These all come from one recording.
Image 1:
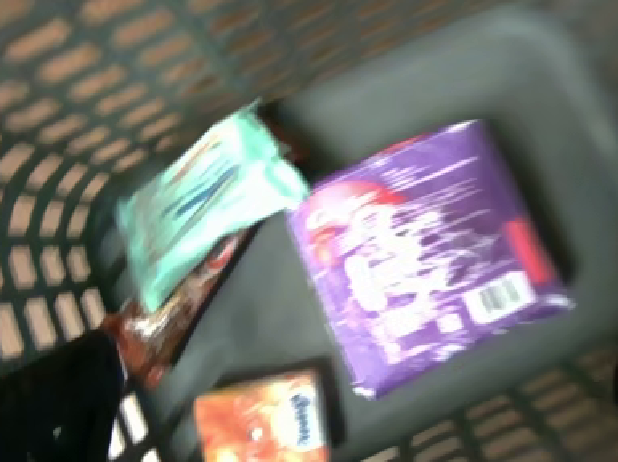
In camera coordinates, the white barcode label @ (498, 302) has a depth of 11.1 in.
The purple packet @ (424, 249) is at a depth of 11.3 in.
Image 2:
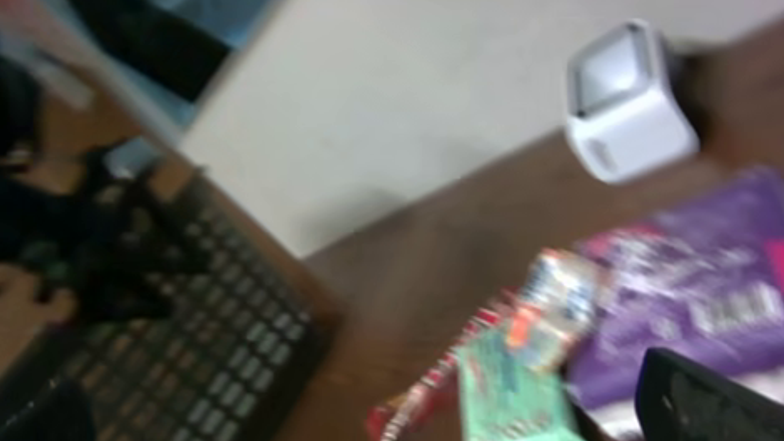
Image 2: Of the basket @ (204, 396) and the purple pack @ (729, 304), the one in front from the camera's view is the purple pack.
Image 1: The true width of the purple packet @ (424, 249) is 4.9 in.
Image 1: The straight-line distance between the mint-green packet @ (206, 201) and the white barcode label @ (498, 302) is 6.8 in.
